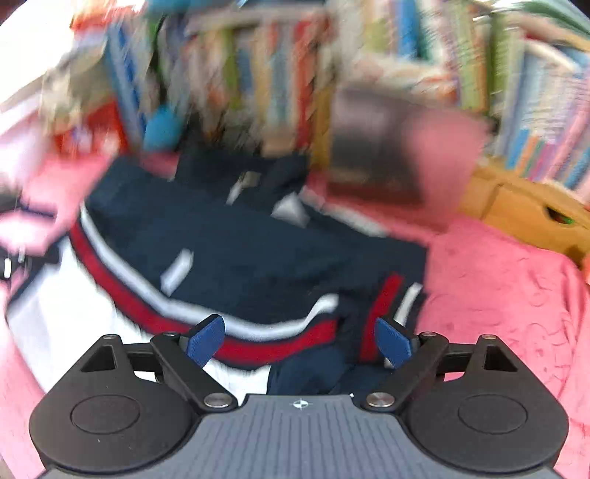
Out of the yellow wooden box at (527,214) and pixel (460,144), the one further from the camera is the yellow wooden box at (527,214).
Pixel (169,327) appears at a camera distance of 17.9 cm.
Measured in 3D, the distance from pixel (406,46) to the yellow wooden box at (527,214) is 26.8 cm.
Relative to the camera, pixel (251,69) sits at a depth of 32.5 cm.
